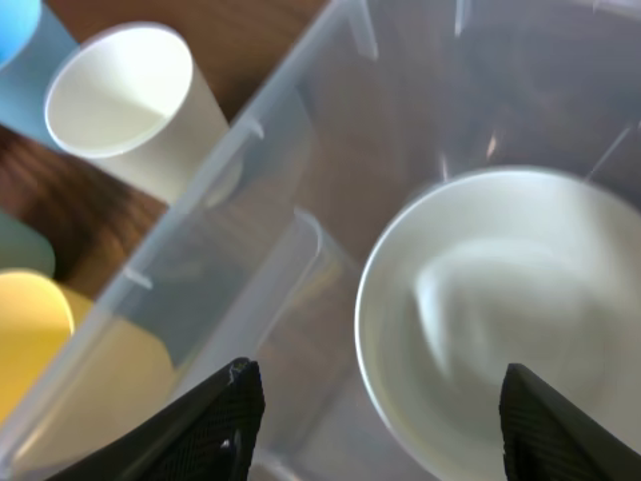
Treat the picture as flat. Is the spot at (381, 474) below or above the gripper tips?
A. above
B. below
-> B
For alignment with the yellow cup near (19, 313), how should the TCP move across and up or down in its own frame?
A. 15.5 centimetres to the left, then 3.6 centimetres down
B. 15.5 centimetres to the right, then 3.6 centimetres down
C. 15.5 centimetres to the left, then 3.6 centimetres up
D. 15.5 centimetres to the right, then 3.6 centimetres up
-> A
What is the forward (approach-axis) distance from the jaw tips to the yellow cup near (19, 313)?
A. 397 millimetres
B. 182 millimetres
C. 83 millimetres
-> C
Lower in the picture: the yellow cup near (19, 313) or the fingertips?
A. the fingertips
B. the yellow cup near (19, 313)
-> A
